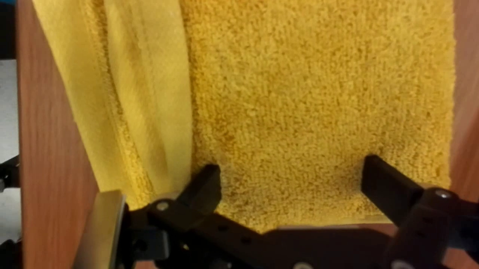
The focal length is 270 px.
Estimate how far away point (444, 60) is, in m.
0.138
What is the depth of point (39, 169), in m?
0.151
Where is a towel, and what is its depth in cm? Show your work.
Location: (307, 86)
Opposite edges: (73, 116), (453, 116)
Apparent size = 453 - 73 = 380 px
Real size ≈ 19.5 cm
Depth = focal length * real size / apparent size = 270 * 19.5 / 380 = 13.9 cm
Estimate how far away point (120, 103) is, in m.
0.137
